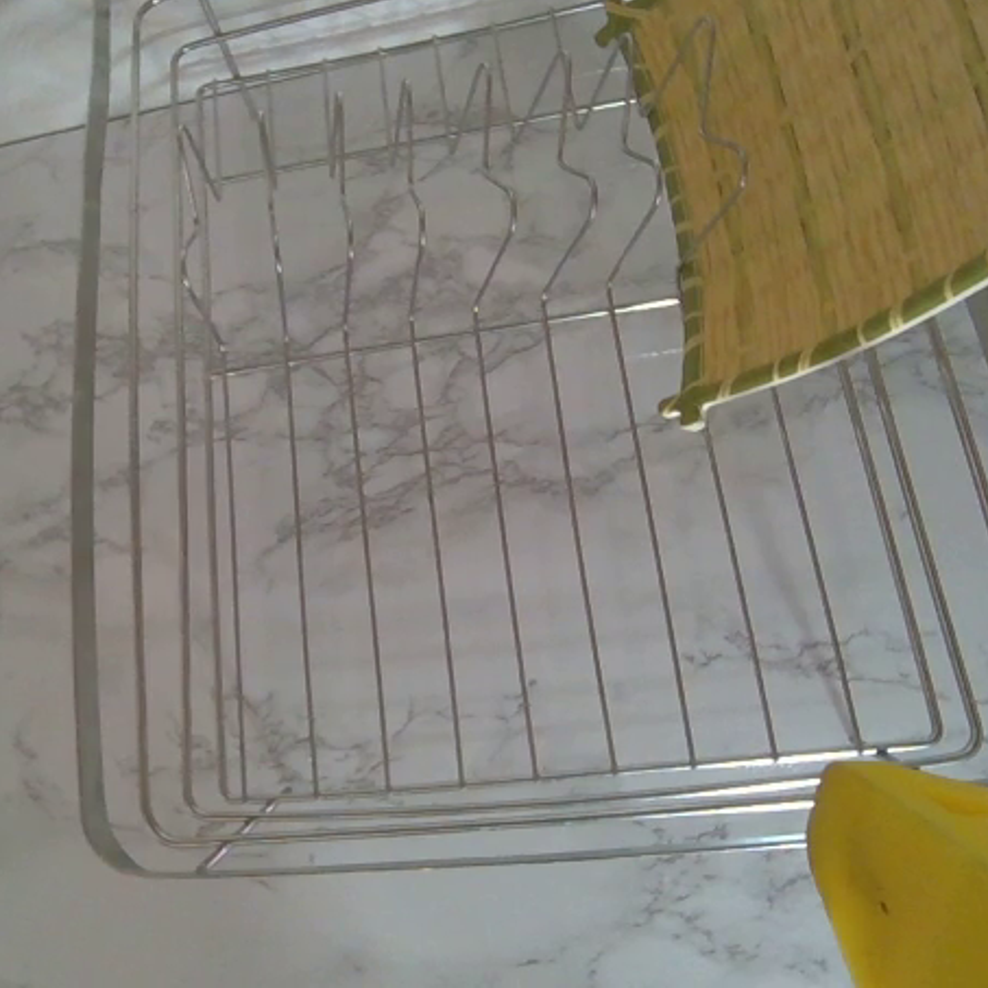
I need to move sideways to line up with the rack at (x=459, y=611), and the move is 3.3 centimeters to the right.
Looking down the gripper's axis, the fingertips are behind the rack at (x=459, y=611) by 25.5 centimeters.
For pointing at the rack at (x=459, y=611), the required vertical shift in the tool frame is down.
